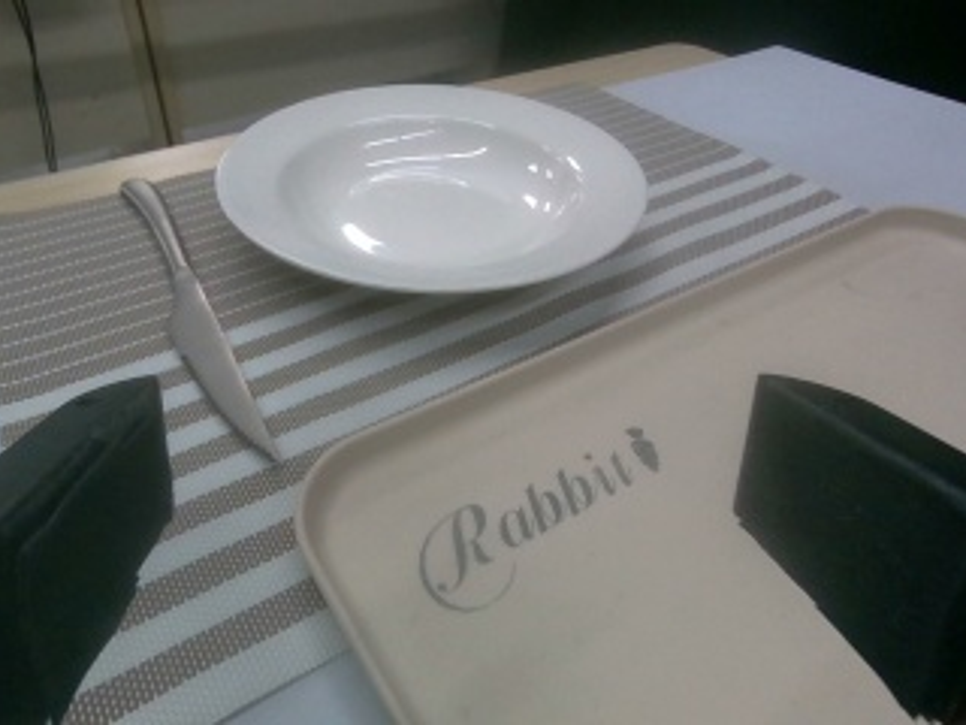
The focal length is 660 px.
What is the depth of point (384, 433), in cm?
22.6
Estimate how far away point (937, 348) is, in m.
0.279
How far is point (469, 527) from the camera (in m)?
0.211
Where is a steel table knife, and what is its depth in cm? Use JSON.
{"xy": [194, 330], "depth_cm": 28.0}
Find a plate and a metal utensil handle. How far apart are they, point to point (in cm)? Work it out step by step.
Plate: pixel (406, 188), depth: about 36.5 cm
Metal utensil handle: pixel (137, 188), depth: about 36.6 cm
Gap across the image: about 15.0 cm
Depth gap = 36.6 - 36.5 = 0.1 cm
Straight-line distance = sqrt(gap across the image^2 + depth gap^2) = sqrt(15.0^2 + 0.1^2) = 15.0 cm
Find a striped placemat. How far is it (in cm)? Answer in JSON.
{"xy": [351, 354], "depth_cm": 27.3}
